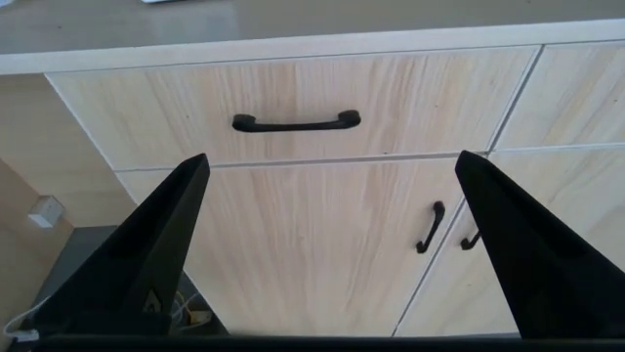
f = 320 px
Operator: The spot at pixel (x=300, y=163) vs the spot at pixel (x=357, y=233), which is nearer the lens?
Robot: spot at pixel (x=300, y=163)
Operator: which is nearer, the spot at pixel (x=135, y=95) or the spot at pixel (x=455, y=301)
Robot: spot at pixel (x=135, y=95)
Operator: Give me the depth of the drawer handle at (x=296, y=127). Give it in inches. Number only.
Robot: 12.8
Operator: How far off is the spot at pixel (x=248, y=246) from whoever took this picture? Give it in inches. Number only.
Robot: 20.9
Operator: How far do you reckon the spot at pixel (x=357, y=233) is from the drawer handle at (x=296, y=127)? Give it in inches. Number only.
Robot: 10.2
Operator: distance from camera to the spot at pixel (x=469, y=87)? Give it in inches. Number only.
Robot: 13.0
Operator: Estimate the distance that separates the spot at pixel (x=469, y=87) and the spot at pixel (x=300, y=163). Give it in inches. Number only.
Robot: 7.9
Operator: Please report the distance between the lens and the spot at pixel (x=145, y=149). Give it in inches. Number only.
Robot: 13.8
